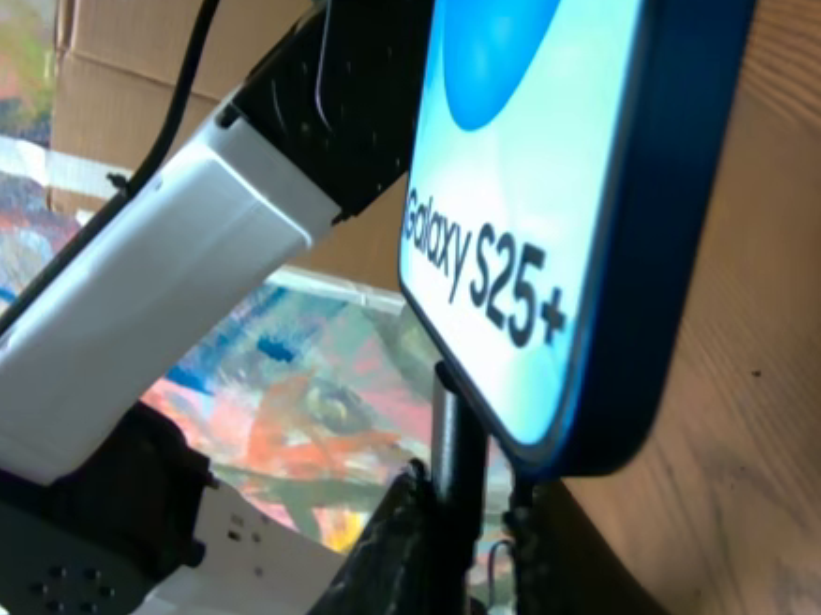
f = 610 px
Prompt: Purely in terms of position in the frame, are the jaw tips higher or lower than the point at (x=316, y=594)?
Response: The jaw tips are higher in the frame.

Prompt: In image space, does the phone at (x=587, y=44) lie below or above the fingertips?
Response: In the camera image, the phone at (x=587, y=44) is above the fingertips.

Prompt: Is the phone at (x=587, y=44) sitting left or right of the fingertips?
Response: The side of the gripper that the phone at (x=587, y=44) is on is the right.

